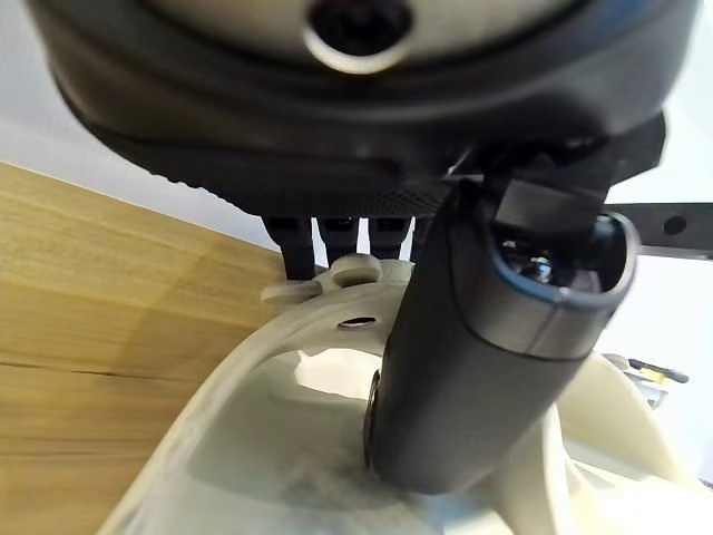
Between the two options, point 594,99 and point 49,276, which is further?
point 49,276

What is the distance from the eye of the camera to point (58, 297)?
0.498 feet

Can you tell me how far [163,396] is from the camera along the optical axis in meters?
0.167

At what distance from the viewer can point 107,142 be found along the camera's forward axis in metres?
0.057

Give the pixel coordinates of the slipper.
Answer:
(256,445)

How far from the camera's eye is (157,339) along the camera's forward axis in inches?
6.77

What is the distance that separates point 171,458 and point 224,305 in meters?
0.106

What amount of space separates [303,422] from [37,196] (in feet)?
0.494

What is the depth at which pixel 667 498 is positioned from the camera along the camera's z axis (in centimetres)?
12.3

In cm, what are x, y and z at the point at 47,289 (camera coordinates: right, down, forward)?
(-14.4, 0.4, 14.9)

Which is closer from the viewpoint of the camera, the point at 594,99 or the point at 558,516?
the point at 594,99

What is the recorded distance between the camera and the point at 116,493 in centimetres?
14.2

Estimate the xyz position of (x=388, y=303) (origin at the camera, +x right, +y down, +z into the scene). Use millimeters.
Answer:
(5, 7, 97)

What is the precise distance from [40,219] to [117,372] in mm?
76

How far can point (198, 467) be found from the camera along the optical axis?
0.100 m

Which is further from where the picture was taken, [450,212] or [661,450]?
[661,450]

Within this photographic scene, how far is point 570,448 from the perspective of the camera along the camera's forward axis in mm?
146

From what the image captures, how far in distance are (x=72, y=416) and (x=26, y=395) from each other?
2.0cm
